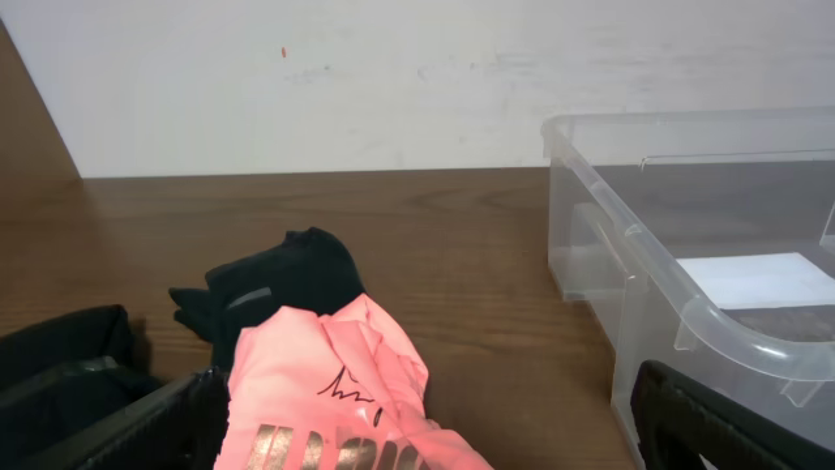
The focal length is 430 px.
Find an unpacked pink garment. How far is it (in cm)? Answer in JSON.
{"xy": [329, 377], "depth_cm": 23.2}
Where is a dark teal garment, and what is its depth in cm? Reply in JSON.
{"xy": [300, 274], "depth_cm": 36.8}
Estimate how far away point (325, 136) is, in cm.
60.0
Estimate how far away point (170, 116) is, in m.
0.592
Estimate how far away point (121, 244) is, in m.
0.474
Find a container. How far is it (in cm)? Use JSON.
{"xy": [692, 223], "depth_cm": 41.5}
